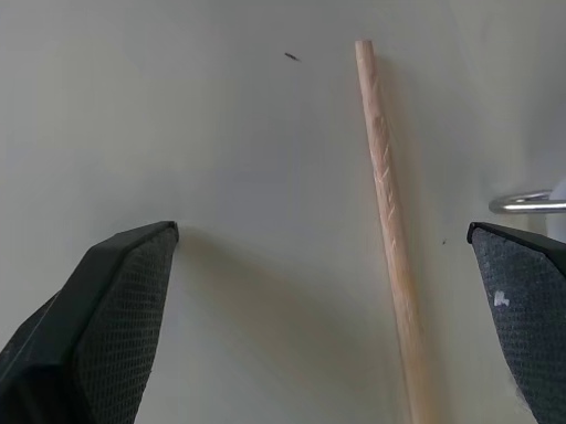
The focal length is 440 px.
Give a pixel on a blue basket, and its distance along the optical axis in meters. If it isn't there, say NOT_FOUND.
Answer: NOT_FOUND
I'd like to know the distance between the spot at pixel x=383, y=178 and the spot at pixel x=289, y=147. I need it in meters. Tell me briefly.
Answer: I'd say 0.028 meters.
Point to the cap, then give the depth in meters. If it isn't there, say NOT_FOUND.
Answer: NOT_FOUND
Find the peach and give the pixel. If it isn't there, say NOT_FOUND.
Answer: NOT_FOUND
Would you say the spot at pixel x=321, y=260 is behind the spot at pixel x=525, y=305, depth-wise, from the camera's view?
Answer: yep
